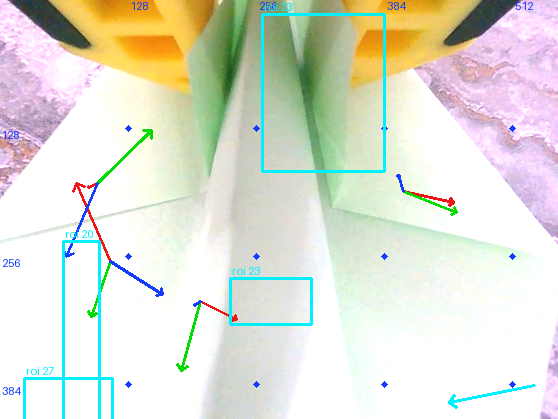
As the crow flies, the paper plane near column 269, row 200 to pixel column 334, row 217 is 2.2 centimetres.
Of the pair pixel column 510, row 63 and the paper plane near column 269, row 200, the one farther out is pixel column 510, row 63.
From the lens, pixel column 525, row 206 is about 8.3 centimetres away.
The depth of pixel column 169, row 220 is 8.3 centimetres.
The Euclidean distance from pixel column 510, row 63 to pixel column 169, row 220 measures 10.1 centimetres.
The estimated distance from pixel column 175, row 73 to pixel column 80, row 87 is 3.9 centimetres.
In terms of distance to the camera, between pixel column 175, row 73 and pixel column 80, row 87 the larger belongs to pixel column 80, row 87.
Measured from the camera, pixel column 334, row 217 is 8.3 centimetres away.
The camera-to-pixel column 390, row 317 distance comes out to 7.9 centimetres.
